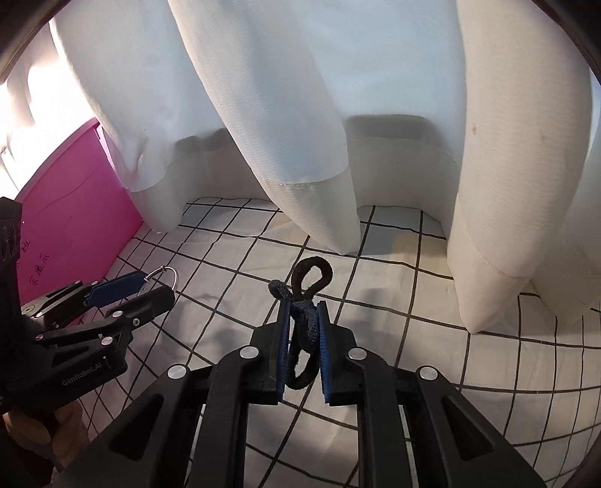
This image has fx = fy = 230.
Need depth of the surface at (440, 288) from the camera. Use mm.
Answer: about 137 mm
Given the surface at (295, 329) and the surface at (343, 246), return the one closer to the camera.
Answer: the surface at (295, 329)
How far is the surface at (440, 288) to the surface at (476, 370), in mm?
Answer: about 62 mm
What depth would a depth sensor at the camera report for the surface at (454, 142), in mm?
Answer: about 120 mm
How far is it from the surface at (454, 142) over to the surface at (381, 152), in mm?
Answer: about 58 mm
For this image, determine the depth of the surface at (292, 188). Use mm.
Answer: about 133 mm
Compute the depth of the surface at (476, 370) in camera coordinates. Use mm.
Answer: about 98 mm
